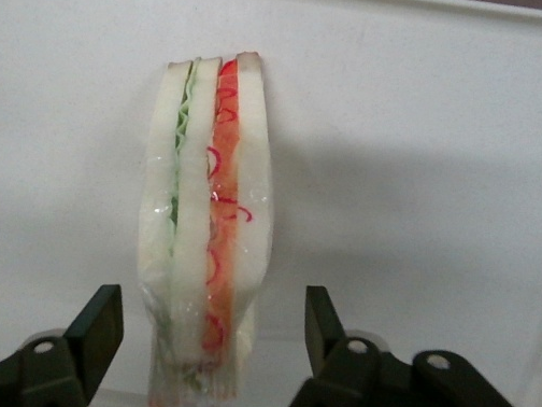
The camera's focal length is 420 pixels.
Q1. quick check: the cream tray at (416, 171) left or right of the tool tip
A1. My answer: right.

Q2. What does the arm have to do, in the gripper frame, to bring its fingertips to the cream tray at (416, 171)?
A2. Go 4.0 inches to the right, 1.6 inches up and 2.4 inches forward.

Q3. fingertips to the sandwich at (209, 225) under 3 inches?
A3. yes

